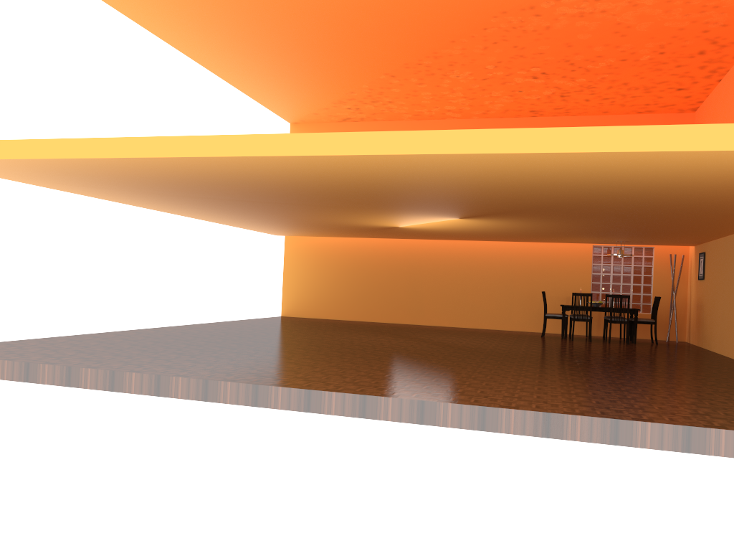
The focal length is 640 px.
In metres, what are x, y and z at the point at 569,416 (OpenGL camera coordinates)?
(1.32, -0.92, -4.14)

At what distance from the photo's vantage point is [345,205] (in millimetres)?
7618

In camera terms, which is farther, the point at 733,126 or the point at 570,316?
the point at 570,316

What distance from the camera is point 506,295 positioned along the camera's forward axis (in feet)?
41.0

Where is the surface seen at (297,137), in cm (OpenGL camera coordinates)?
(-51, 102, -471)

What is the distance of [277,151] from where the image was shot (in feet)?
15.6

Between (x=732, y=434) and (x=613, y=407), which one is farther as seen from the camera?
(x=613, y=407)

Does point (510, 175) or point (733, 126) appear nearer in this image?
point (733, 126)

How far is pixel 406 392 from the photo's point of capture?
473cm

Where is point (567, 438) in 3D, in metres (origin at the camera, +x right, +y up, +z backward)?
(1.31, -1.06, -4.14)

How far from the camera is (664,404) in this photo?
4.68m

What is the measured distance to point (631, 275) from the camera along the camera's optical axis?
468 inches

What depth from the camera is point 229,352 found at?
6698 mm

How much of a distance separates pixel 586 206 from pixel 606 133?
8.89 feet

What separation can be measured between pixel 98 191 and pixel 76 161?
212 centimetres

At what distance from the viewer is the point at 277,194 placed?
6.93 meters

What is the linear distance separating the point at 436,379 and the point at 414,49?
18.3 feet

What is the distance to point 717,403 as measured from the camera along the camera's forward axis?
4857 mm

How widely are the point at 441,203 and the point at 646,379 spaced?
8.97ft

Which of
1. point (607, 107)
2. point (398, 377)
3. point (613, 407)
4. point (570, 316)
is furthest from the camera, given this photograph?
point (607, 107)

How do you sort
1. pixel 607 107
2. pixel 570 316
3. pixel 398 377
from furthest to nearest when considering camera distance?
pixel 607 107 → pixel 570 316 → pixel 398 377

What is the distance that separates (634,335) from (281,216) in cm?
611

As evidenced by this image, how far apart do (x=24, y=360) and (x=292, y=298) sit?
8384mm
